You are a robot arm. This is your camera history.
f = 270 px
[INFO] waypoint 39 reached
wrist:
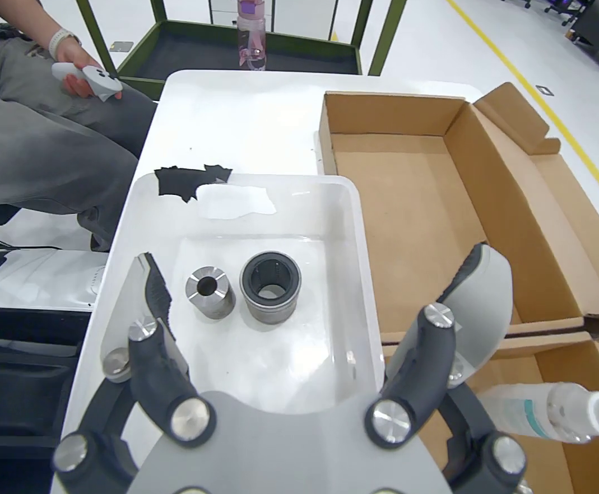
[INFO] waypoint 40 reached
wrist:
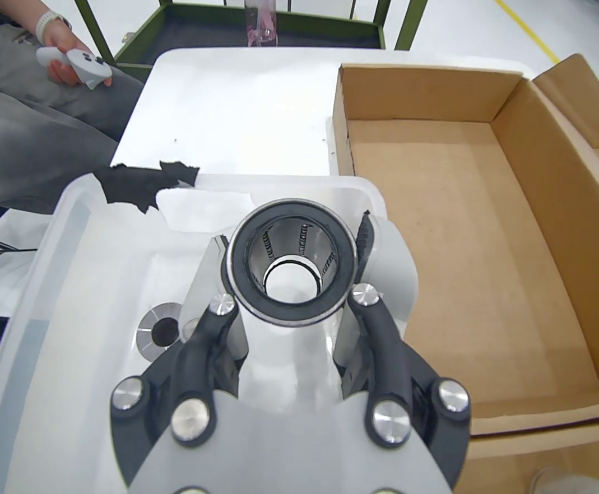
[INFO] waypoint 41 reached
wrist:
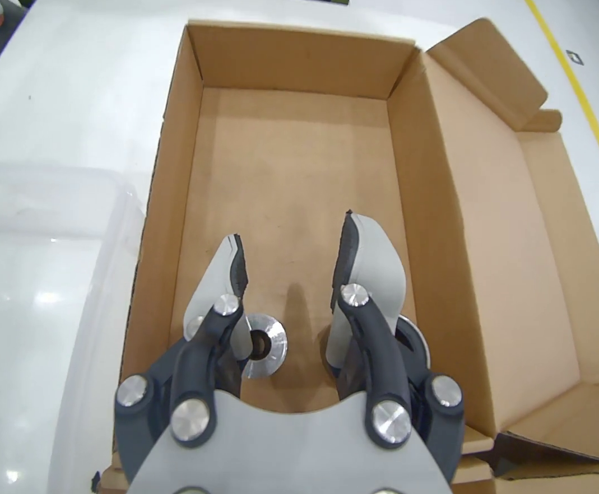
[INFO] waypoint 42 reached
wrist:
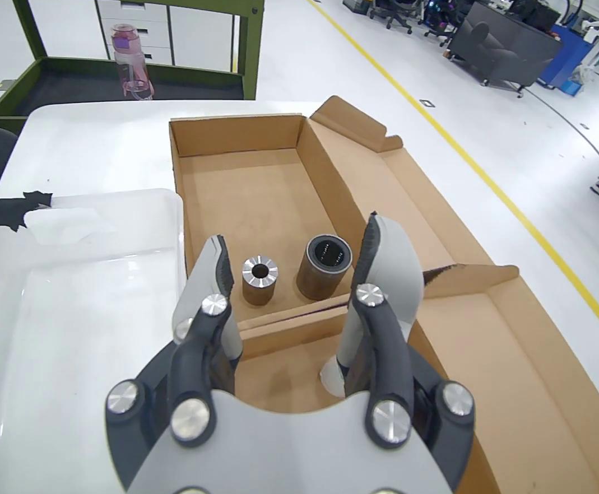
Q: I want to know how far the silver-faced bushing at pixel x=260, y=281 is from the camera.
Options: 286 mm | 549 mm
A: 286 mm
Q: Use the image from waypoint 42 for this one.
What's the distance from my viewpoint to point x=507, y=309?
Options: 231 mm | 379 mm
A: 379 mm
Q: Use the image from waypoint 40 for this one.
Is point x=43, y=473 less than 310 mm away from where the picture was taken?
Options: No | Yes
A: Yes
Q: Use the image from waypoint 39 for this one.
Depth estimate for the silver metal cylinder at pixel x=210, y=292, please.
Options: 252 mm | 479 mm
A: 252 mm
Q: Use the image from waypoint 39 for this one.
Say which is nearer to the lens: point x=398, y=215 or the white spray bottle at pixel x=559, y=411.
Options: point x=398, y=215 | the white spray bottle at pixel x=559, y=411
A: the white spray bottle at pixel x=559, y=411
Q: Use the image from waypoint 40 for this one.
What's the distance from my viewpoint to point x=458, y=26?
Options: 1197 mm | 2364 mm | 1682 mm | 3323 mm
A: 1682 mm
